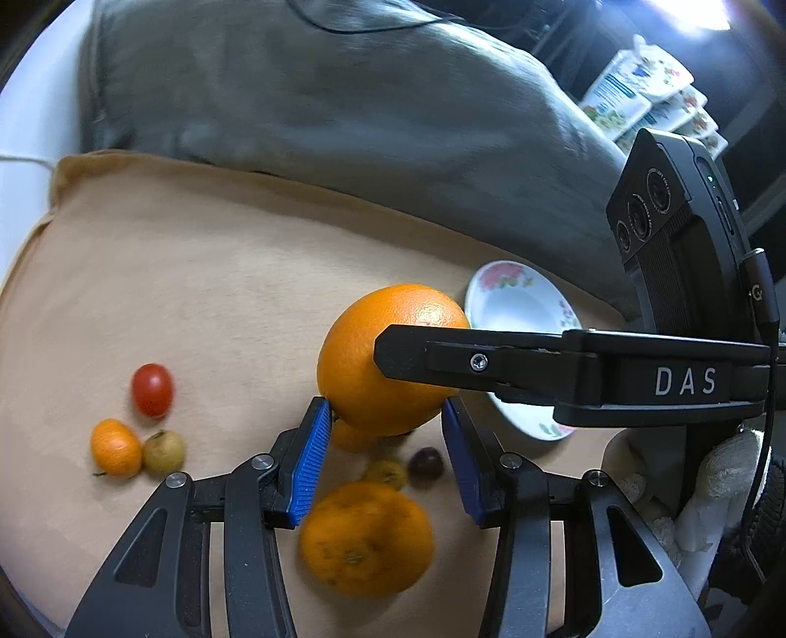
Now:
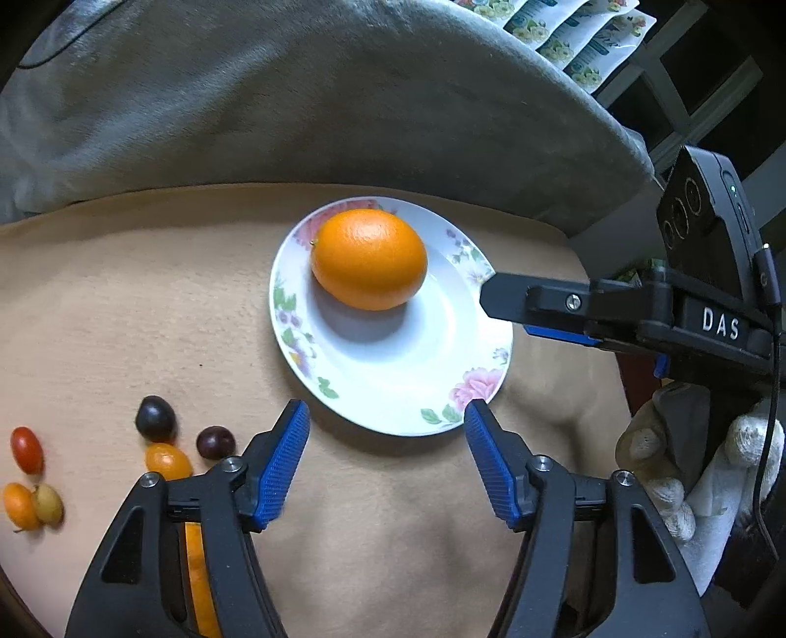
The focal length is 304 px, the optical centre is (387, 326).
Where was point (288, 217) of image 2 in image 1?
[458, 262]
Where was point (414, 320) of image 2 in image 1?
hidden
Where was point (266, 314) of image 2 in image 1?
hidden
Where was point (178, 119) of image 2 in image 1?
[418, 156]
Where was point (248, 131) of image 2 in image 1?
[462, 189]
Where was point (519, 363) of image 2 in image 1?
hidden
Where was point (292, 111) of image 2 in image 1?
[497, 188]
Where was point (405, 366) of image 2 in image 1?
hidden
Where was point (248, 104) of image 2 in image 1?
[473, 170]
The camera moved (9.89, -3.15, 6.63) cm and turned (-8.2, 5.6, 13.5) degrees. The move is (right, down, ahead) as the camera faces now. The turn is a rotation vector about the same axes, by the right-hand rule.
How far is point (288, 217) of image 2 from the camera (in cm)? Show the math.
In image 1: (458, 262)
Lens distortion: too large to triangulate
Depth ≈ 21.8 cm
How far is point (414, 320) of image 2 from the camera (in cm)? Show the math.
In image 1: hidden, so can't triangulate
Depth ≈ 22.7 cm
